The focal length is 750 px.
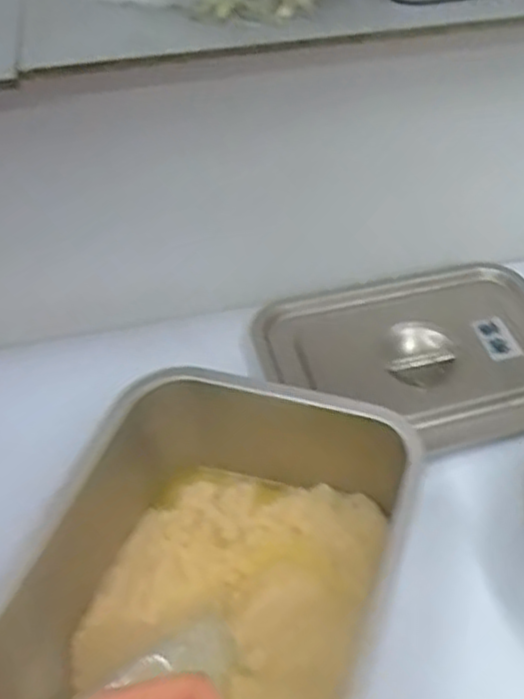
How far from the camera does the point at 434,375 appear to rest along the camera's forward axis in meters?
0.82

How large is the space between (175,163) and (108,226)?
0.530ft

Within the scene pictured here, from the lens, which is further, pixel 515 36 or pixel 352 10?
pixel 515 36

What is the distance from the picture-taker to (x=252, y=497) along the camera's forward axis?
693 mm

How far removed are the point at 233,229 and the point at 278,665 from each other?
61.0 cm

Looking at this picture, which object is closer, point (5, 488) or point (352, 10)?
point (352, 10)

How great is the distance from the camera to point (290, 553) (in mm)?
656

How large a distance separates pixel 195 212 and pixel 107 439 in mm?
438

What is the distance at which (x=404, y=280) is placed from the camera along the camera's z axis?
921 mm

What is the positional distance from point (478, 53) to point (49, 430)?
2.101ft

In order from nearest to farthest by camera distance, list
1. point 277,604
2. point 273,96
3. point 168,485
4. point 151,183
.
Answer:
1. point 277,604
2. point 168,485
3. point 273,96
4. point 151,183

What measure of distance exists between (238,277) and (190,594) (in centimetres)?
57.6

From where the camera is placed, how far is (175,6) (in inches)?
26.02

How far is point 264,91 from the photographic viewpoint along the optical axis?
77.3 cm

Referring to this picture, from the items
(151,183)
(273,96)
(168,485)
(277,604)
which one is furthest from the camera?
(151,183)

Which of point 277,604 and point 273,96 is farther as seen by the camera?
point 273,96

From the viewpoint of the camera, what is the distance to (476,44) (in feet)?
2.67

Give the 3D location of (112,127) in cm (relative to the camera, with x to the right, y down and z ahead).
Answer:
(-14.6, -22.3, 77.6)

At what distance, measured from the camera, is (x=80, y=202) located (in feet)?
3.06

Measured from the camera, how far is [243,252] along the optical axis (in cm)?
108.7

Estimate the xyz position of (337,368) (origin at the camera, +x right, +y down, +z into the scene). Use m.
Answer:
(0.085, 0.021, 0.820)

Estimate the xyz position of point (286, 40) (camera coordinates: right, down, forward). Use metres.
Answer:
(0.023, -0.271, 0.654)

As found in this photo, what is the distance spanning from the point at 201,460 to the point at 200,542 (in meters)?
0.08
